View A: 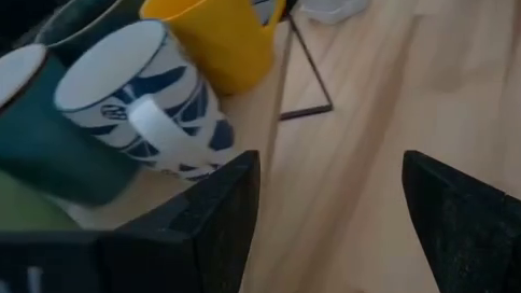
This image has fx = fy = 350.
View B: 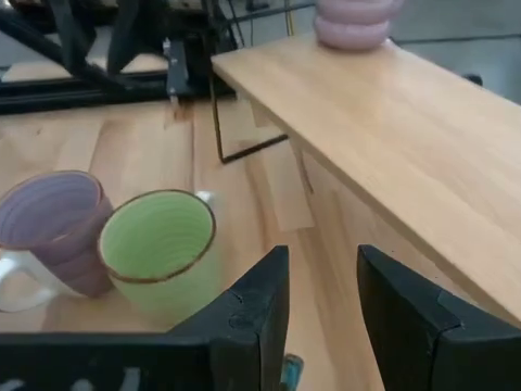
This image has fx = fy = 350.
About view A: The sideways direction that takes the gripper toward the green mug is left.
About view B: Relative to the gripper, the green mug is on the left.
